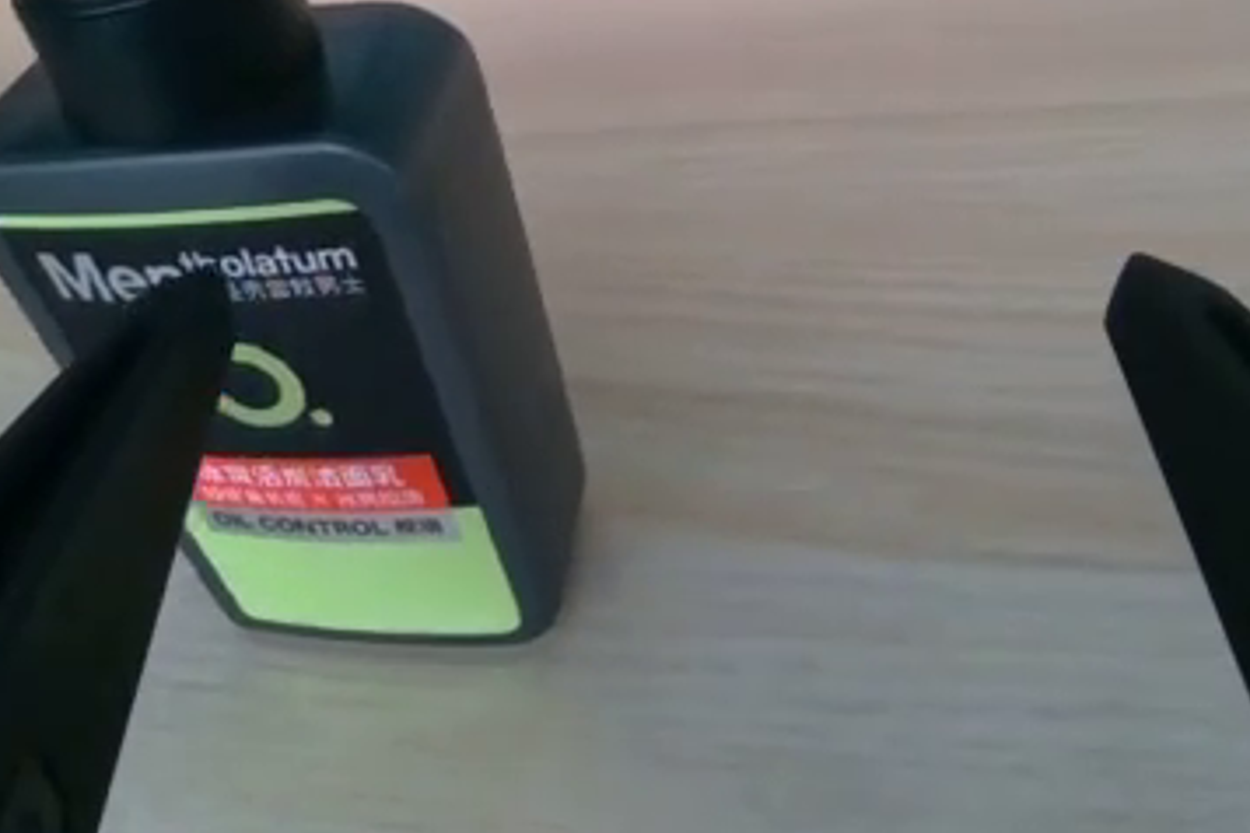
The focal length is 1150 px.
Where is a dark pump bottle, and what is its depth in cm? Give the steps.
Pixel: (292, 316)
Edges: (0, 277), (501, 145)
Apparent span = sqrt((501 - 0)^2 + (277 - 145)^2) = 518 px
Actual span: about 6.7 cm
Distance = focal length * actual span / apparent span = 1150 * 6.7 / 518 = 14.9 cm
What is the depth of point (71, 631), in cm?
8.5
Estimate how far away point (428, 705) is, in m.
0.187
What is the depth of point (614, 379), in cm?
23.5
